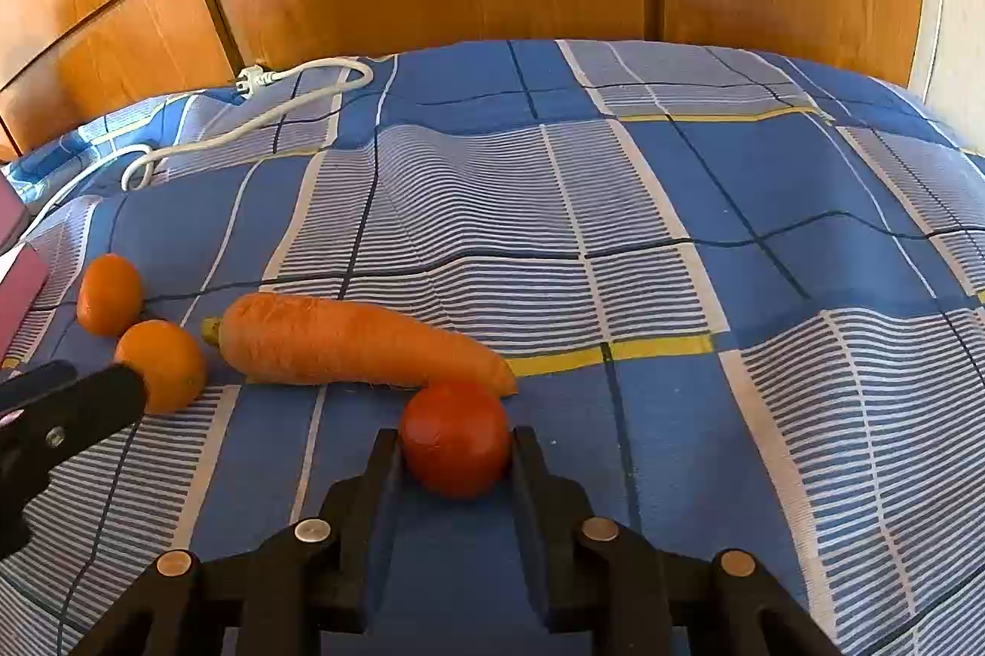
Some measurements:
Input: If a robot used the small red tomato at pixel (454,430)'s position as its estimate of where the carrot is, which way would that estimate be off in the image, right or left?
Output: Right
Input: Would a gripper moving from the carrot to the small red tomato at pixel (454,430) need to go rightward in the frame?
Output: Yes
